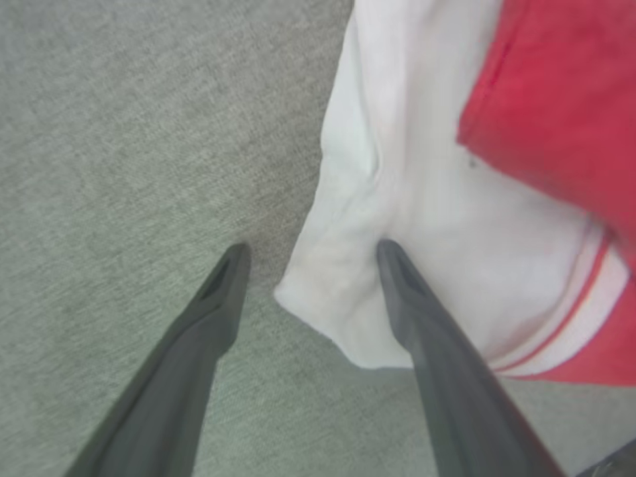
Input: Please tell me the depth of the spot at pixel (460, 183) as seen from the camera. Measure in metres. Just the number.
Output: 0.103
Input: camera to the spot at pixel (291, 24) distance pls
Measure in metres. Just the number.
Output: 0.097
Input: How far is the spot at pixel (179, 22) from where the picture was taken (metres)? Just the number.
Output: 0.098
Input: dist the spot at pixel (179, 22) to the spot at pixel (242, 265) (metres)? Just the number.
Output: 0.078
